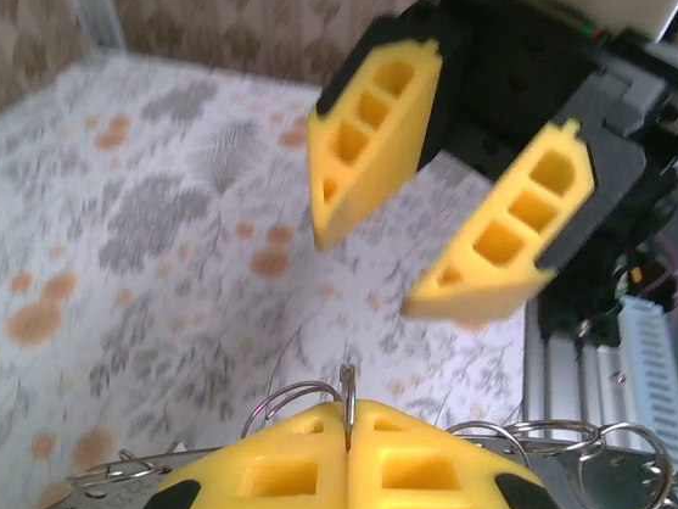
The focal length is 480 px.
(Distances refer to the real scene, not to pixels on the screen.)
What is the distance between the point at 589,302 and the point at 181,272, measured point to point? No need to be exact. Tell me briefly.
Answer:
roughly 396 mm
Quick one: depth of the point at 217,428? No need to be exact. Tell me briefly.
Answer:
370 mm from the camera.
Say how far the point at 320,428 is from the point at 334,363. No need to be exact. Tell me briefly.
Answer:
338 mm
